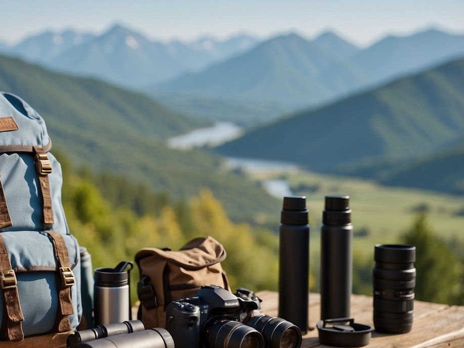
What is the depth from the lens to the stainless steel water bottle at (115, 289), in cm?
218.9
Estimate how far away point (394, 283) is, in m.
2.283
